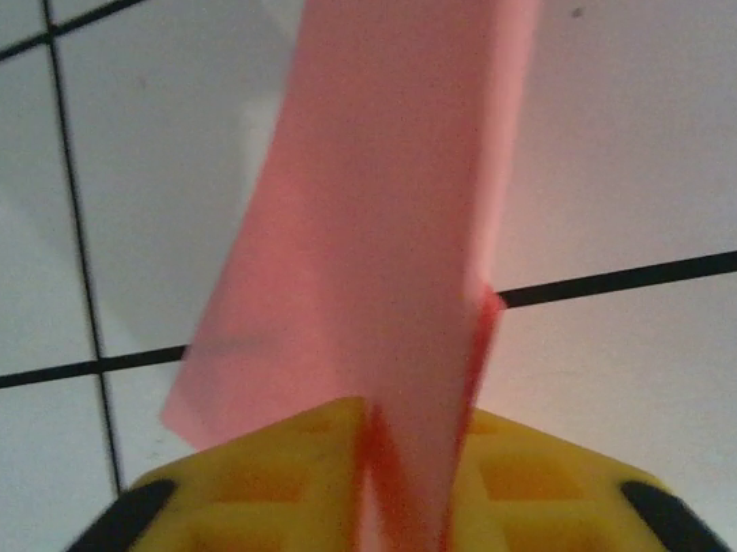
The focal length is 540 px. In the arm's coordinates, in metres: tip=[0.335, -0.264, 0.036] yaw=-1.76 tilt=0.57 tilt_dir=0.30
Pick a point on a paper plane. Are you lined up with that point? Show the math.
Paper plane: at (404, 173)
Spot straight below the gripper: (432, 384)
Error right in the image ≈ -0.005 m
Error up in the image ≈ 0.048 m
Image right, in the arm's axes = (cos(yaw), sin(yaw)) = (cos(-1.76), sin(-1.76)) = (-0.188, -0.982)
Image up, in the arm's axes = (-sin(yaw), cos(yaw)) = (0.982, -0.188)
Move = error right × image right + error up × image up = -0.005 × (-0.188, -0.982) + 0.048 × (0.982, -0.188) = (0.048, -0.004) m
New position = tip + move = (0.335, -0.264) + (0.048, -0.004) = (0.383, -0.268) m
Length of the move = √(0.048² + (-0.004)²) = 0.048 m
Lined up (within 0.02 m)? 0.048 ≥ 0.02, so no
